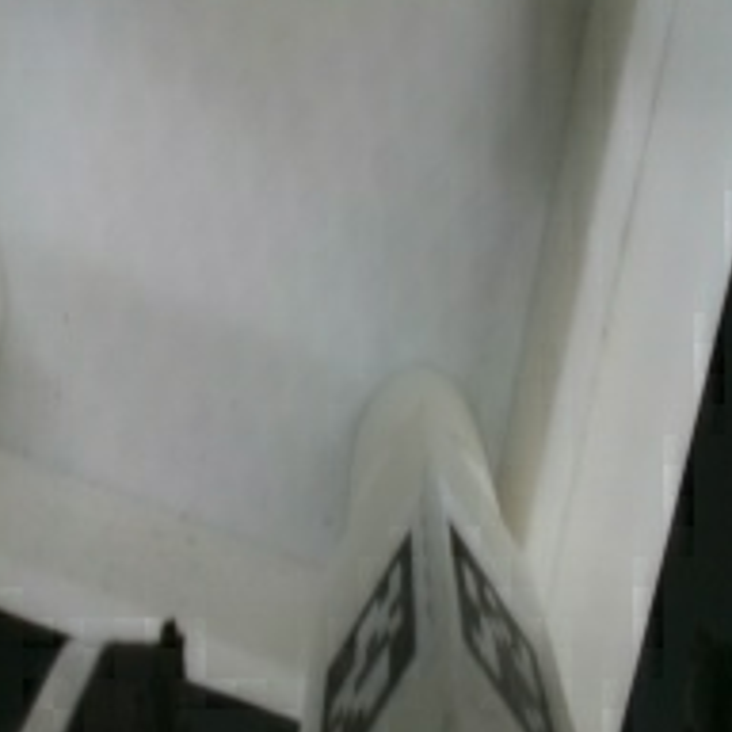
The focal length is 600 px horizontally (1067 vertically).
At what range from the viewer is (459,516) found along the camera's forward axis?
99mm

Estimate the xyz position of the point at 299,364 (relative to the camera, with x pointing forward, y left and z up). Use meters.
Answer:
(0.143, 0.016, 0.000)

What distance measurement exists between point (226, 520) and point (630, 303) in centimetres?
9.7

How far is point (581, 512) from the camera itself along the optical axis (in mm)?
120

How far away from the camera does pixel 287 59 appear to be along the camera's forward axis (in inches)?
5.20

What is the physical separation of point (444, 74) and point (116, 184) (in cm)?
7.4

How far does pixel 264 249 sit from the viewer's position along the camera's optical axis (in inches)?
5.48

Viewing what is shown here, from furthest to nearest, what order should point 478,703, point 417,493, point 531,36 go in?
point 531,36, point 417,493, point 478,703

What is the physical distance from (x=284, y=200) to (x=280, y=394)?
26 mm

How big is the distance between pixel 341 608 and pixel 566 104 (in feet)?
0.260

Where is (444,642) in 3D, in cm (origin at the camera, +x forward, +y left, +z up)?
(7.5, -1.0, -1.9)

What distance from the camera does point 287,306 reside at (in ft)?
0.464

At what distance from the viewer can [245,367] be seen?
144 mm

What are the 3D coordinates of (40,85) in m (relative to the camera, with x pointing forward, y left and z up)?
(0.134, 0.070, 0.034)

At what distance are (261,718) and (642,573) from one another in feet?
0.318

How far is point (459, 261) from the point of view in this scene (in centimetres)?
13.9

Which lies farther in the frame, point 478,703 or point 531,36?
point 531,36

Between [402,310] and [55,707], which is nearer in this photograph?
[55,707]

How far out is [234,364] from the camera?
0.144m

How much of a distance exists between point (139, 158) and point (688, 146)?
0.112m

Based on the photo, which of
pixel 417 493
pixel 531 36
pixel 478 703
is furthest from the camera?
pixel 531 36

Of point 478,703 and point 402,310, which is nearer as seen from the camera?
point 478,703

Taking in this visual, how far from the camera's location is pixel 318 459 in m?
0.147
